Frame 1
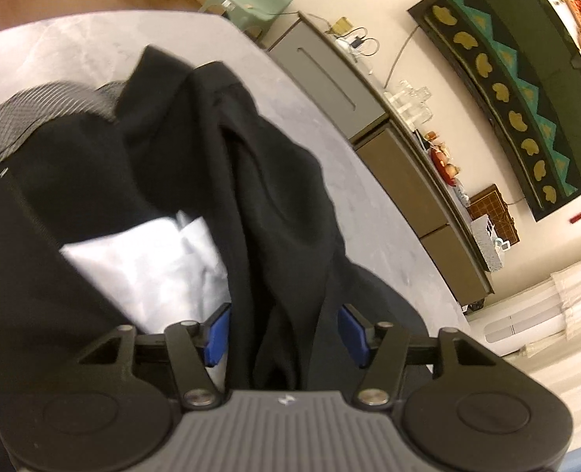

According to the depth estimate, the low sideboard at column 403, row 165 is 4.2 ft from the camera.
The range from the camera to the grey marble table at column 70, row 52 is 0.6 ft.
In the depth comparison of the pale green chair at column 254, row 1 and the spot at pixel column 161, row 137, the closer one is the spot at pixel column 161, row 137.
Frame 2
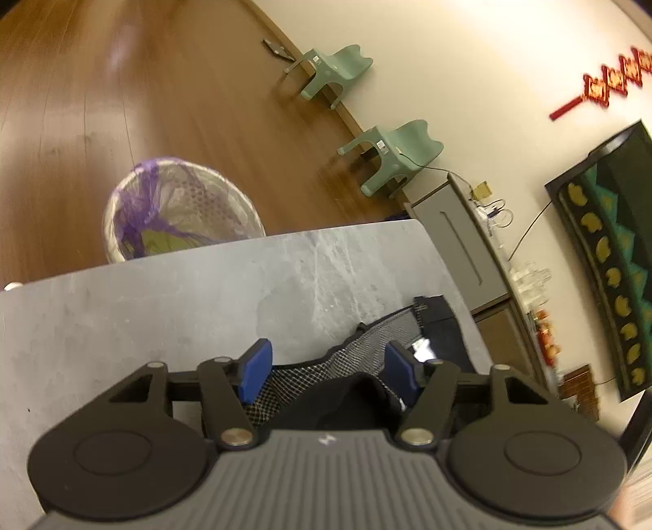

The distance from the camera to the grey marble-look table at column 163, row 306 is 0.6 ft.
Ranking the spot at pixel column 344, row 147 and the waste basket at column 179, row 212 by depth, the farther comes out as the spot at pixel column 344, row 147.
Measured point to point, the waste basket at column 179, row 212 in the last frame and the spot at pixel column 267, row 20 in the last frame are 9.0 ft apart.
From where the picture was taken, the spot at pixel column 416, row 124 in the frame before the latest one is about 4.1 ft away.
